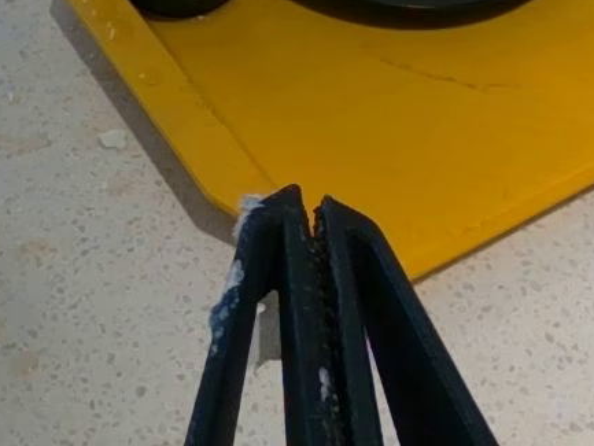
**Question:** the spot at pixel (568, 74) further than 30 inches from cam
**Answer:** no

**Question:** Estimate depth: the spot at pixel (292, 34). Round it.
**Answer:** ~18 inches

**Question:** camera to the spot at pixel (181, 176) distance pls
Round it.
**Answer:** ~16 inches

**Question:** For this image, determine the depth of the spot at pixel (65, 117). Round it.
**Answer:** ~17 inches

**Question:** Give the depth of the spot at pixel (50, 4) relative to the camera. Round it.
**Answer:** ~19 inches

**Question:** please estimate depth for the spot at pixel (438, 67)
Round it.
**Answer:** ~18 inches

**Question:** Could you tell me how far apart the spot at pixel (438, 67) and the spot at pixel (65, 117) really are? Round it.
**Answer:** ~7 inches

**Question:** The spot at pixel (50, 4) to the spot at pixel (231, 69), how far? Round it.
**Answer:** ~4 inches

